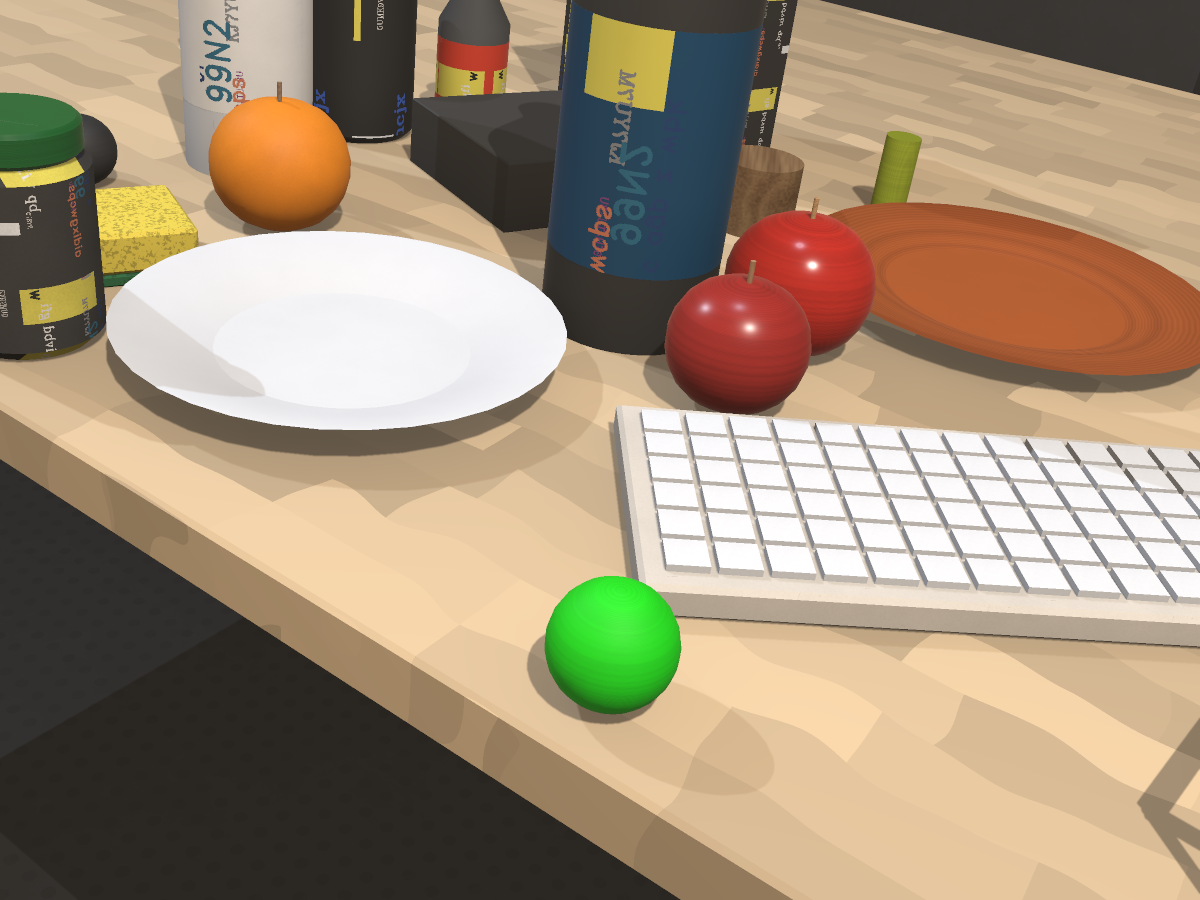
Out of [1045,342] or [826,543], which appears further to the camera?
[1045,342]

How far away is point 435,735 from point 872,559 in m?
0.17

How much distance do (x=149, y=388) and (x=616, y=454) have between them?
201 mm

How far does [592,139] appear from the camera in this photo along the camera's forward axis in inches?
22.85

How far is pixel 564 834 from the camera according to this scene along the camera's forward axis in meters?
1.51

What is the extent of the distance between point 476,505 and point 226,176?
0.28 meters

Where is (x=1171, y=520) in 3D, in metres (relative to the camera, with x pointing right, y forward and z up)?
(0.230, 0.515, -0.028)

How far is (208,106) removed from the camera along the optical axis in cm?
74.4

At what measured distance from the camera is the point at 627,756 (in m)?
0.39

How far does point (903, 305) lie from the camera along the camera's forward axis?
699mm

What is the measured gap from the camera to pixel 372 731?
5.318 ft

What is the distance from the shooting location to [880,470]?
1.720 feet

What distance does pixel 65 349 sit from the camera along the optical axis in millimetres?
555

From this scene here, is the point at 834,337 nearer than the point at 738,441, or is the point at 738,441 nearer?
the point at 738,441

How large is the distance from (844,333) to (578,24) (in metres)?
0.19

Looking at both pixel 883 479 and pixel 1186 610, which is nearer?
pixel 1186 610

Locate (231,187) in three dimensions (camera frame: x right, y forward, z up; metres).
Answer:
(-0.193, 0.670, 0.137)
